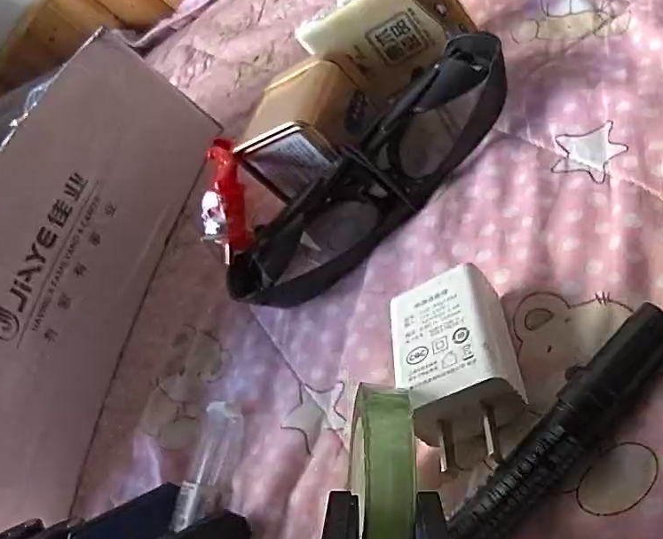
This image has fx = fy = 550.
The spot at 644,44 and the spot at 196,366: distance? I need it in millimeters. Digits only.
239
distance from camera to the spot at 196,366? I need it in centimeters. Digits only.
24.7
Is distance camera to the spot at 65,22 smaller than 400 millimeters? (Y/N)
N
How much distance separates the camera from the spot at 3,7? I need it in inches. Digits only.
31.0
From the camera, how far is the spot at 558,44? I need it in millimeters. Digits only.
211
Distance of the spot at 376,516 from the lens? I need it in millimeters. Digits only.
106
